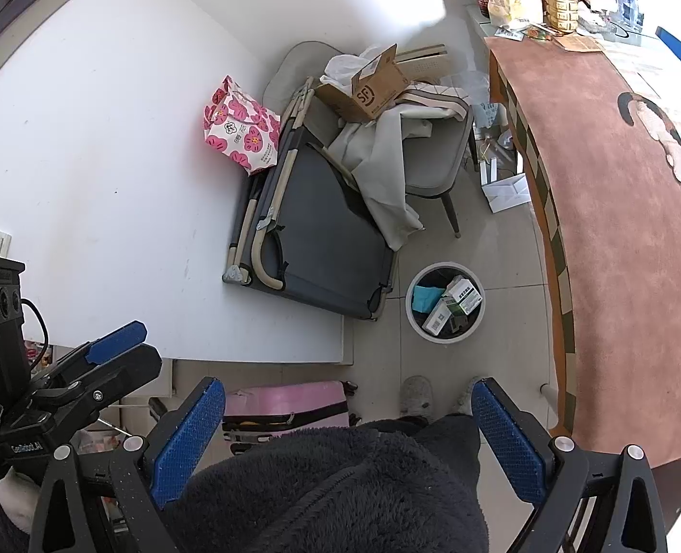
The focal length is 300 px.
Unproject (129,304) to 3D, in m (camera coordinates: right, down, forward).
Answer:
(-0.387, 0.045, 0.441)

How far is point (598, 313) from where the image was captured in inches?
11.61

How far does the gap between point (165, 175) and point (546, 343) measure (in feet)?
4.088

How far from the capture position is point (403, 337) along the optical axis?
113.2 centimetres

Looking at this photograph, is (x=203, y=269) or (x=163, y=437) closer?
(x=163, y=437)

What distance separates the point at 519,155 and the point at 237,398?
1336 millimetres

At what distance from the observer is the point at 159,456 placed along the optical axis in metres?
0.059

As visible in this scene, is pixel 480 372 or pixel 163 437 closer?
pixel 163 437

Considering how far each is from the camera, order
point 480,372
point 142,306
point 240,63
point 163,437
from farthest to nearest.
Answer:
point 480,372
point 240,63
point 142,306
point 163,437

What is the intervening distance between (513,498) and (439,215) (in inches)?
47.48

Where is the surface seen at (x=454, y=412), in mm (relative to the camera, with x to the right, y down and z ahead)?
(393, 464, 890)

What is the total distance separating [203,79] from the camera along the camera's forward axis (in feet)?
2.015

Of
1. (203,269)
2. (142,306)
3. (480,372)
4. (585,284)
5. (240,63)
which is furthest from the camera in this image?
(480,372)

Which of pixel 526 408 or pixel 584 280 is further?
pixel 526 408

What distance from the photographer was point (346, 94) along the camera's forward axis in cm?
67.7

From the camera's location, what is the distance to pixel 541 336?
87.7 cm

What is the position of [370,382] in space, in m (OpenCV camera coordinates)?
(0.119, 0.426, 1.145)

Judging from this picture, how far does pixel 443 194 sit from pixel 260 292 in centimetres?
58.7

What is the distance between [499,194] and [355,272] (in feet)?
2.214

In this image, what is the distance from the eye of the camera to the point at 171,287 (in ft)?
1.749

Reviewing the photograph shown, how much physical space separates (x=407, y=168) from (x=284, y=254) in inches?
17.25

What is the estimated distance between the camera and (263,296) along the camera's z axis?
789 millimetres

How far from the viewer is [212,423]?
0.303 ft
